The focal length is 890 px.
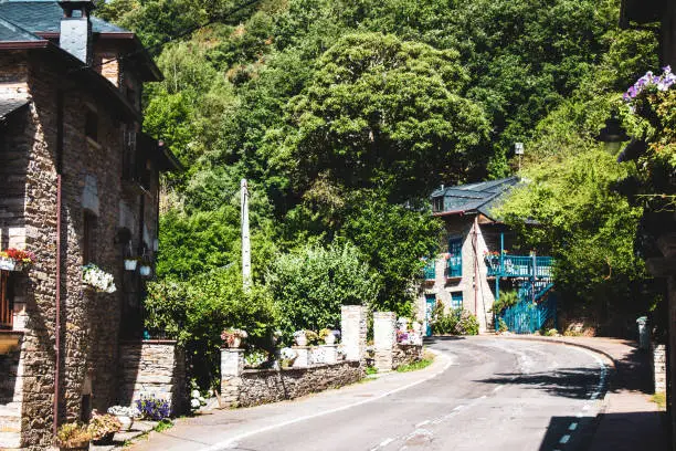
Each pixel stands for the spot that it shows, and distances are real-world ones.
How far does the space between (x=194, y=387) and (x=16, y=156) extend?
856 cm

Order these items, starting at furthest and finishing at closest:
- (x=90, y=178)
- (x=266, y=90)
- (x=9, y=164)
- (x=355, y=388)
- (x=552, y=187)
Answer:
1. (x=266, y=90)
2. (x=552, y=187)
3. (x=355, y=388)
4. (x=90, y=178)
5. (x=9, y=164)

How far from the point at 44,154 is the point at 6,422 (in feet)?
15.2

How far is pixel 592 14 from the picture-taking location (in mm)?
62688

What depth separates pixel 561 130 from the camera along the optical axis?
5481 centimetres

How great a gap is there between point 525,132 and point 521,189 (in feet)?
47.5

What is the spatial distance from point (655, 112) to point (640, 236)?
4.23 m

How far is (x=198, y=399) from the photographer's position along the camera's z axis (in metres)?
20.8

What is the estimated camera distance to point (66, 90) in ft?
53.2

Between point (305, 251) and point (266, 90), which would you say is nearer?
point (305, 251)

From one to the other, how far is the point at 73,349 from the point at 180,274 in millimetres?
31919

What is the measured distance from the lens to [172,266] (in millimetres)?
48938

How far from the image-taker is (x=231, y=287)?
2292 centimetres

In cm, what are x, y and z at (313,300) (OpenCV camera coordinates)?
(-84, 251, 3005)

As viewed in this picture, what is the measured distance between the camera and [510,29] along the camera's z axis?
6419cm

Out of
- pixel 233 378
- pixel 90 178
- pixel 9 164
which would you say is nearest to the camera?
pixel 9 164

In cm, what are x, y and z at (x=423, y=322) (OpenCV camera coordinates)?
(433, 488, 4512)

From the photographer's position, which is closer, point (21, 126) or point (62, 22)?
point (21, 126)

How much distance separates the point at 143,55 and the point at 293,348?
349 inches

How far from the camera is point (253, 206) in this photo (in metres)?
51.9

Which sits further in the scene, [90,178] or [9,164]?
[90,178]

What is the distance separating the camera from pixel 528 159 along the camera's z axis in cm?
5722

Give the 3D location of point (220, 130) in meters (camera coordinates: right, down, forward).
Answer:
(-7.83, -6.29, 59.44)
